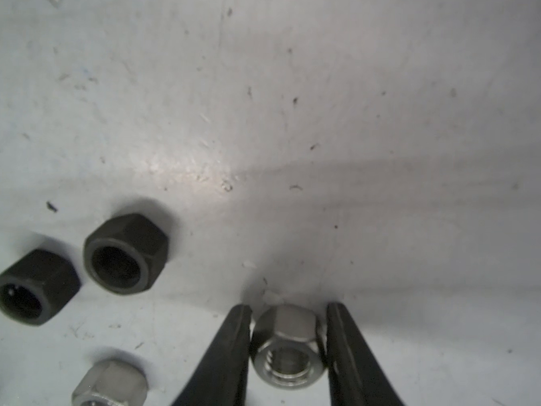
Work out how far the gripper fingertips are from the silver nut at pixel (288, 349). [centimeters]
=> approximately 0.8 cm
